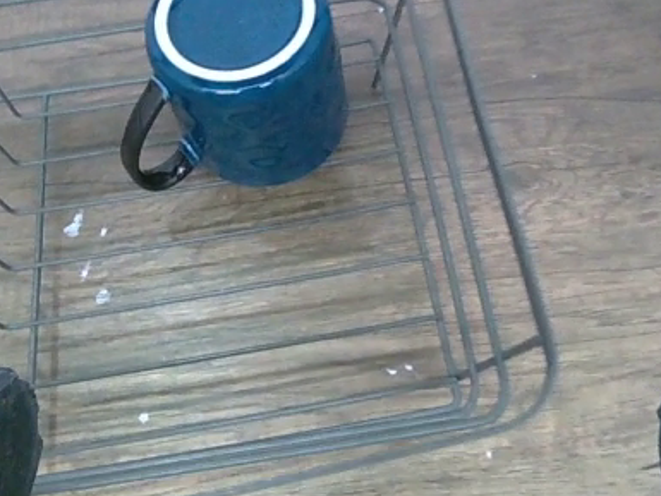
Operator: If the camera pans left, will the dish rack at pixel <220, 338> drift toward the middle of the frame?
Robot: yes
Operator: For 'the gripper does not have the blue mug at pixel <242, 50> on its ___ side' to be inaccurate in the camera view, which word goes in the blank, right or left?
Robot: left
